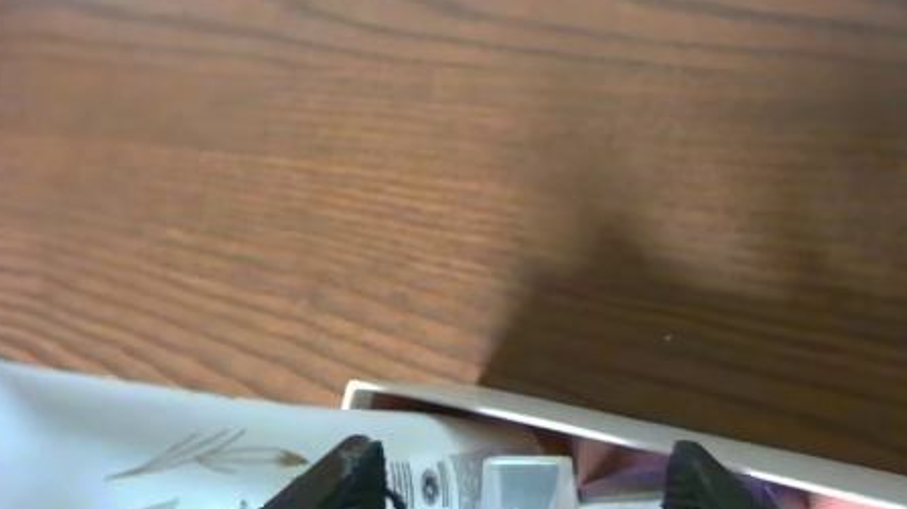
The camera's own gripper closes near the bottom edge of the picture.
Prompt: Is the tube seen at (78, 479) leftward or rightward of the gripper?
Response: left

